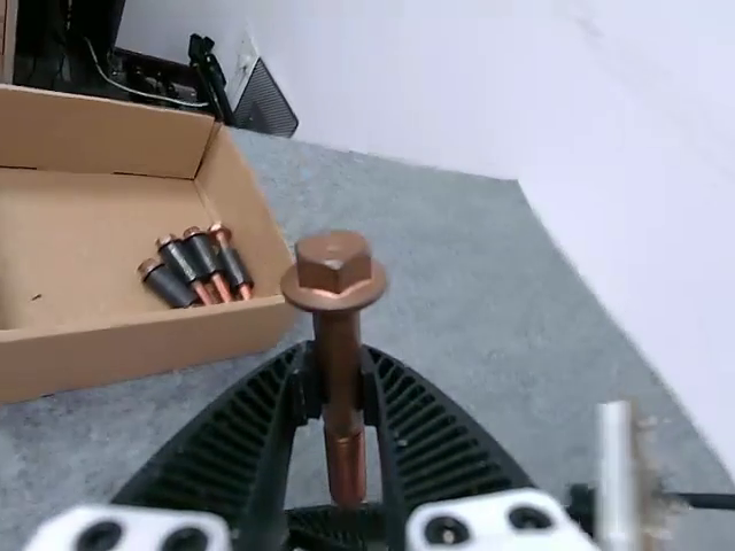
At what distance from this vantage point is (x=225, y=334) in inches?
12.75

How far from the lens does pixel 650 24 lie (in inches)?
25.14

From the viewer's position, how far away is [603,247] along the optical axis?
0.69m

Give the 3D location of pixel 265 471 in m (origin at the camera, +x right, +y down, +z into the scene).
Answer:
(-0.015, 0.036, 0.092)

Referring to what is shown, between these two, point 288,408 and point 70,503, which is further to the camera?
point 70,503

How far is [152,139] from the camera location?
0.41 meters

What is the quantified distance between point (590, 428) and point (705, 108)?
1.300 feet

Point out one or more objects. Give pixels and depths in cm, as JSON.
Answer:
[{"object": "copper bolt", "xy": [334, 270], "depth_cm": 11.0}]

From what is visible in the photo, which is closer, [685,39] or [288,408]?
[288,408]

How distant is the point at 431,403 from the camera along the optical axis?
0.10 m

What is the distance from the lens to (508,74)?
2.633 feet

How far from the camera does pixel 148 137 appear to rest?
41.2 centimetres

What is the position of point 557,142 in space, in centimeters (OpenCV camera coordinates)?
(29.1, -17.7, 74.3)

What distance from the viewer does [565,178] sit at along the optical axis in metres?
0.73

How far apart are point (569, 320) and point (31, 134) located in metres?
0.54

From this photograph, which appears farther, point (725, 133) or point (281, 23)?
point (281, 23)

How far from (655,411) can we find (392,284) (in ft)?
0.99

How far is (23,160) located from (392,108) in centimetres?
73.6
